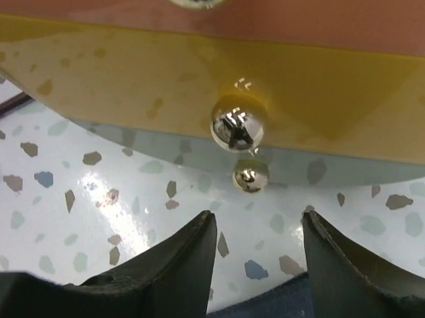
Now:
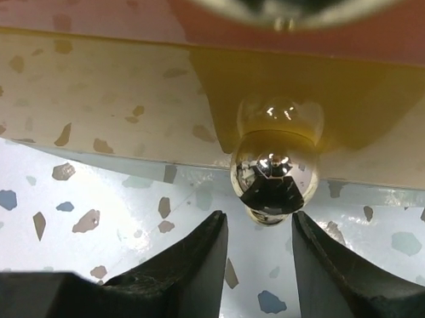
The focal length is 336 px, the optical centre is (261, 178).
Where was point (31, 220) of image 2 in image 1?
[63, 196]
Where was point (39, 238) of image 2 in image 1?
[69, 210]
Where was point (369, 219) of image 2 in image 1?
[341, 204]
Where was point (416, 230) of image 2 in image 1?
[381, 215]
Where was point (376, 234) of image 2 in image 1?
[346, 216]
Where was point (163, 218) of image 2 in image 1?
[170, 197]
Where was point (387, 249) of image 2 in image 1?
[356, 229]
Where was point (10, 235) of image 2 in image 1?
[46, 208]
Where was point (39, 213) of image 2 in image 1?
[70, 191]
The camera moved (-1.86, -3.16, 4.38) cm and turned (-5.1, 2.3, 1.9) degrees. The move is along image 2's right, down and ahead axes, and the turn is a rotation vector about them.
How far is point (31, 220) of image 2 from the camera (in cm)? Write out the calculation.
In image 1: (63, 196)
Lens distortion: small
Without the rotation = (63, 196) rotated by (5.1, -2.3, -1.9) degrees = (45, 173)
Parallax in y = 173 − 220 = -47 px
Pixels from centre = 173 − 178 = -5 px
Depth = (focal length × move down − pixels from centre × move ahead) ÷ parallax = (336 × (-3.16) − (-5) × 4.38) ÷ (-47) = (-1061.76 − (-21.9)) ÷ (-47) = -1039.86 ÷ (-47) = 22.1 cm
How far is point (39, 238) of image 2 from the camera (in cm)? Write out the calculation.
In image 1: (69, 210)
Lens distortion: small
Without the rotation = (69, 210) rotated by (5.1, -2.3, -1.9) degrees = (52, 187)
Parallax in y = 187 − 238 = -51 px
Pixels from centre = 187 − 178 = 9 px
Depth = (focal length × move down − pixels from centre × move ahead) ÷ parallax = (336 × (-3.16) − 9 × 4.38) ÷ (-51) = (-1061.76 − 39.42) ÷ (-51) = -1101.18 ÷ (-51) = 21.6 cm
